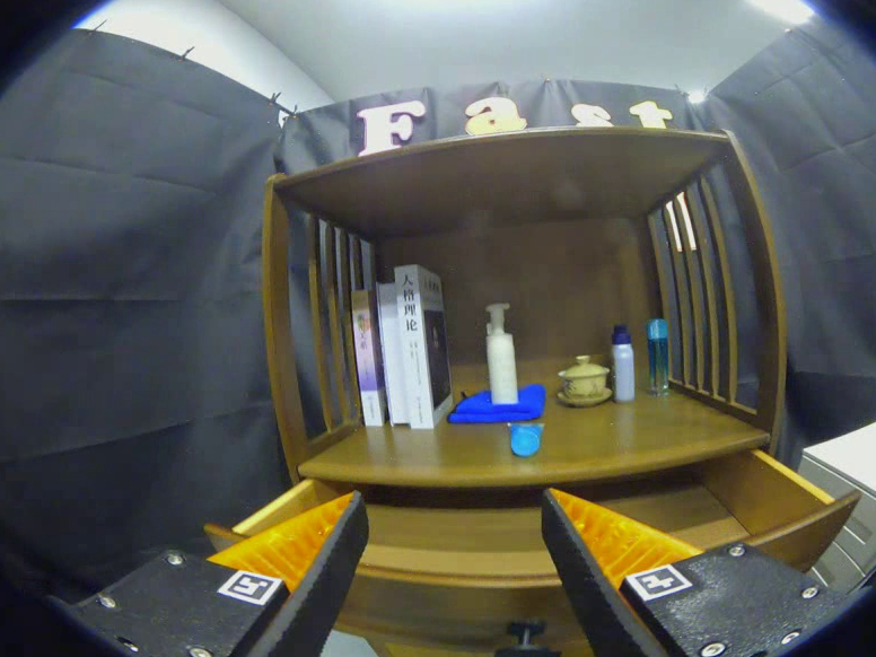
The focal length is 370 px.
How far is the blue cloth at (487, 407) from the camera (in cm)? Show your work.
Actual span ~ 14.0 cm
Edges: (452, 411), (544, 401)
Span in the image = sqrt((544 - 452)**2 + (411 - 401)**2) = 93 px
Distance = focal length * actual span / span in the image = 370 * 14.0 / 93 = 55.7 cm
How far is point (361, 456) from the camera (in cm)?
41.3
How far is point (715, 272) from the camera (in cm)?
40.7
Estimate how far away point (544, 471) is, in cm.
32.8
